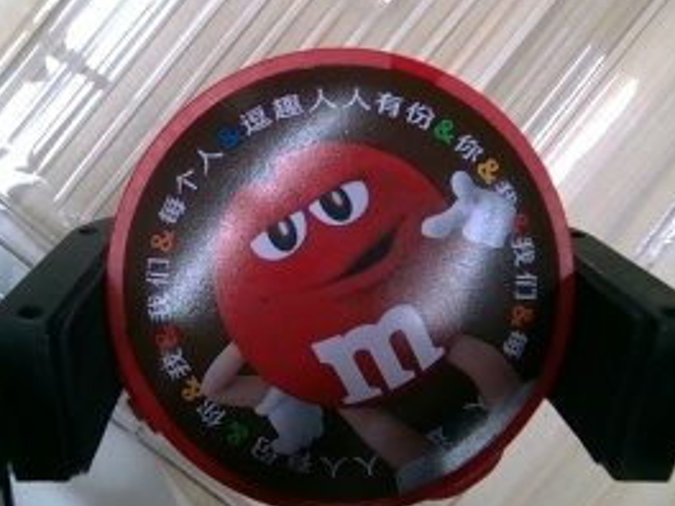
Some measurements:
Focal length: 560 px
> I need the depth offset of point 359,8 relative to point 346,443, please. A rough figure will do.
10 cm
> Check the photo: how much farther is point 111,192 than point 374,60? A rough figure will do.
10 cm
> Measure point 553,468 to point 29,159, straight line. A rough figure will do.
20 cm
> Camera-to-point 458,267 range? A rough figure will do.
8 cm
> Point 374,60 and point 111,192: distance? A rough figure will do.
12 cm
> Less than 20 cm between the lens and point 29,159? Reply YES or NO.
YES
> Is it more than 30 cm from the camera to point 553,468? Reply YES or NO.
NO
